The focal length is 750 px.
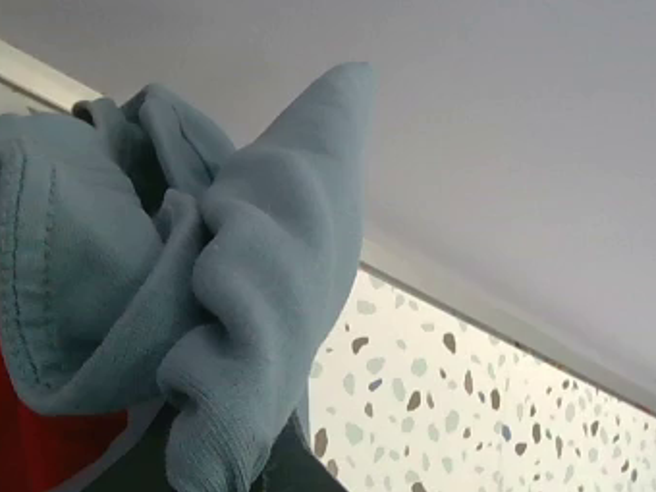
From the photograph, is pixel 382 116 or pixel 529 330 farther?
pixel 529 330

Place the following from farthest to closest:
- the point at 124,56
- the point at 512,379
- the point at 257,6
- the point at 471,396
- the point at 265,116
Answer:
the point at 512,379
the point at 471,396
the point at 265,116
the point at 124,56
the point at 257,6

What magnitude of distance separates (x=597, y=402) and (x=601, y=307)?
0.169m

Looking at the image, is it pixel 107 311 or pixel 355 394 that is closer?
pixel 107 311

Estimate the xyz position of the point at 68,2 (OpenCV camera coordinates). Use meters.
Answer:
(-0.131, -0.123, 0.374)

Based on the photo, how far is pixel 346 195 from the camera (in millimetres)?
150

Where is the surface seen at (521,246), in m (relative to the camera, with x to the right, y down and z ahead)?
(0.144, 0.000, 0.574)

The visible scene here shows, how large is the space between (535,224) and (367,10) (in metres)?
0.242

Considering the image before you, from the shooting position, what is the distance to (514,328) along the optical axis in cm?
70.8

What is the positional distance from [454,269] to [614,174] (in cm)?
20.4

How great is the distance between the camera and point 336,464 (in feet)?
1.720

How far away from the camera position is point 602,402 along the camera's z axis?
80.3 centimetres

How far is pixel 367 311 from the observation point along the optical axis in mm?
571

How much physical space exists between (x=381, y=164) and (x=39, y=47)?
217mm

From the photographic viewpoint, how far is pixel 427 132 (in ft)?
1.448

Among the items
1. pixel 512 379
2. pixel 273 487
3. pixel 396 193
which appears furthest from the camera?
pixel 512 379

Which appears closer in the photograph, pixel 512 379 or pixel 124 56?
pixel 124 56

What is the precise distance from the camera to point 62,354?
0.135 m

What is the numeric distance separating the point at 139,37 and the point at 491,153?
211mm

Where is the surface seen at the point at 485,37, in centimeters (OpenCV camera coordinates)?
(7.2, -9.6, 35.4)

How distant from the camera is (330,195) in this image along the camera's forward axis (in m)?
0.146

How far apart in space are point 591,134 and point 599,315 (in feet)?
1.033

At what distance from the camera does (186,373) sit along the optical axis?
0.383 ft
